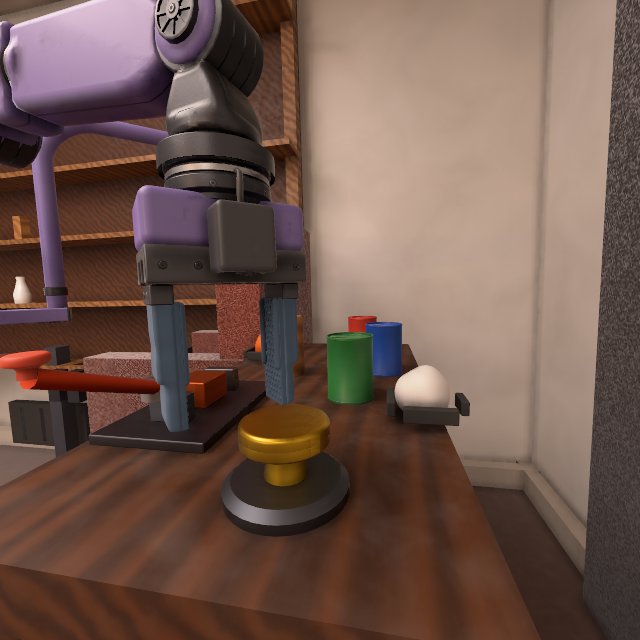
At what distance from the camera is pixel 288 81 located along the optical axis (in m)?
1.503

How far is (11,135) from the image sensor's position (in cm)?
29.3

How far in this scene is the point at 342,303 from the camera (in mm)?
1698

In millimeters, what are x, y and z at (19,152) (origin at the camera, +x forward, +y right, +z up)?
(305, -288, 160)

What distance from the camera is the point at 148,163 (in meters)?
1.575

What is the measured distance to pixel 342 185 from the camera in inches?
64.48

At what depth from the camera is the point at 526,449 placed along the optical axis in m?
1.592

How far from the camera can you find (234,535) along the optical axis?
0.707 ft

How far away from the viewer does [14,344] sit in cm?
204.3

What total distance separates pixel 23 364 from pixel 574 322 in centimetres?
155.3

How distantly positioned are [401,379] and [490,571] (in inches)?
8.84

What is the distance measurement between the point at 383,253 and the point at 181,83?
1.524 m

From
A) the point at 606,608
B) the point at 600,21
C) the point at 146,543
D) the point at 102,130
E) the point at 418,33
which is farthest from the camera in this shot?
the point at 418,33

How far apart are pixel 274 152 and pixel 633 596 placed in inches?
74.81

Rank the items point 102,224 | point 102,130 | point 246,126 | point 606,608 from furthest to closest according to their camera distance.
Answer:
1. point 102,224
2. point 606,608
3. point 102,130
4. point 246,126

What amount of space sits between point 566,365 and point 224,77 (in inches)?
61.01

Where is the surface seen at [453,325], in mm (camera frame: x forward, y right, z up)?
(1601, 670, -28)

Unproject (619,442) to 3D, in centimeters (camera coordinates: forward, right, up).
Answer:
(83.1, 78.0, -31.9)

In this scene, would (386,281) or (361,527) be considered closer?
(361,527)

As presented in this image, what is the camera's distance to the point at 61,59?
0.220 m

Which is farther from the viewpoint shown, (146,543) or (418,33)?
(418,33)

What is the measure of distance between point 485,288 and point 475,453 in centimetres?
84.6

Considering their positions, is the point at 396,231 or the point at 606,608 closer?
the point at 606,608
